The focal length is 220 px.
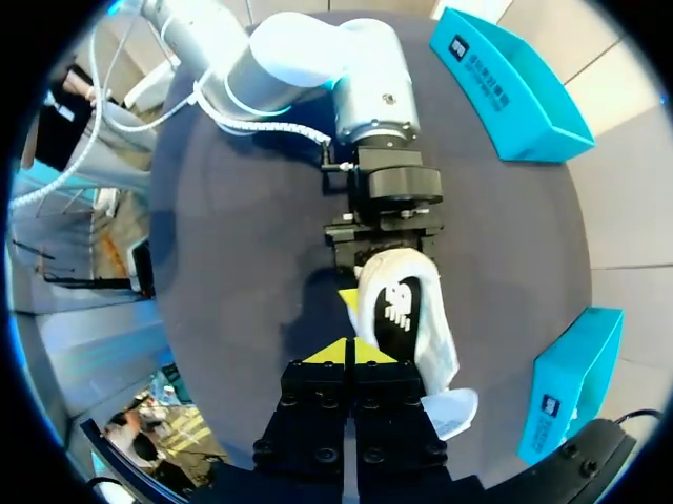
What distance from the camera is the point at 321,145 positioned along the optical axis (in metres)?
0.218

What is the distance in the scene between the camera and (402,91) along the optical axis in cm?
18.3

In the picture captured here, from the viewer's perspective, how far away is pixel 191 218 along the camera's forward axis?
0.872 feet

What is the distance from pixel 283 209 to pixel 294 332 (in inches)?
6.40

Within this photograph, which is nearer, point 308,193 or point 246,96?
point 246,96

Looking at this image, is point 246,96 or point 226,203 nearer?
point 246,96

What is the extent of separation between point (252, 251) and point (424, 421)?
0.896ft

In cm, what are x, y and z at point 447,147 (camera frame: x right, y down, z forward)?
(15.9, -18.3, 30.7)

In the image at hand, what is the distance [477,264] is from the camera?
0.984ft

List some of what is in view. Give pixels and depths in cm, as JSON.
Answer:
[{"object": "black insole", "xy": [399, 305], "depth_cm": 24.3}]

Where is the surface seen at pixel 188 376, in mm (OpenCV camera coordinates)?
(-263, 191, 248)

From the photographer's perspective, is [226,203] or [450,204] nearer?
[226,203]

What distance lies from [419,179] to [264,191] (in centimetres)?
21.2

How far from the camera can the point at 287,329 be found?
0.271 meters

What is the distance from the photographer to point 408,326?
24.3 centimetres

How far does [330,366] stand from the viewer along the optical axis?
86 millimetres

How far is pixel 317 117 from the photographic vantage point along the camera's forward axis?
0.291 metres

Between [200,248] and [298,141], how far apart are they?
21.1cm
